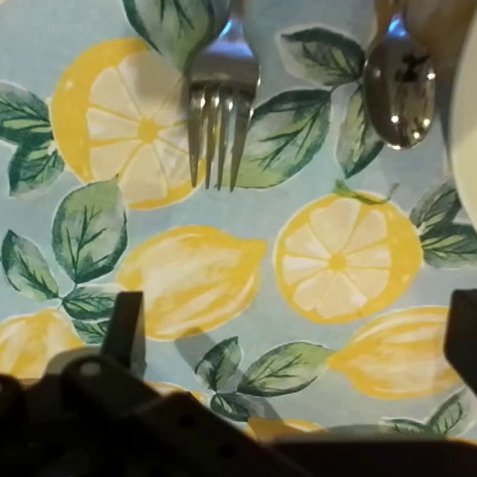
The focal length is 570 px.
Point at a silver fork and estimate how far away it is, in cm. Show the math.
Location: (225, 62)
Opposite edges: (190, 72), (259, 75)
Apparent size = √((259 − 190)² + (75 − 72)²) = 69 px
Actual size ≈ 2.8 cm
Depth = focal length × actual size / apparent size = 570 × 2.8 / 69 = 23.1 cm
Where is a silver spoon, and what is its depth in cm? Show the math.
Location: (400, 73)
Opposite edges: (368, 53), (428, 53)
Apparent size = 428 − 368 = 60 px
Actual size ≈ 2.2 cm
Depth = focal length × actual size / apparent size = 570 × 2.2 / 60 = 20.9 cm
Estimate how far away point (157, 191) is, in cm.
26.5
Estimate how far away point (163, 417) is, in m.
0.092
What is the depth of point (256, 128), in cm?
25.0
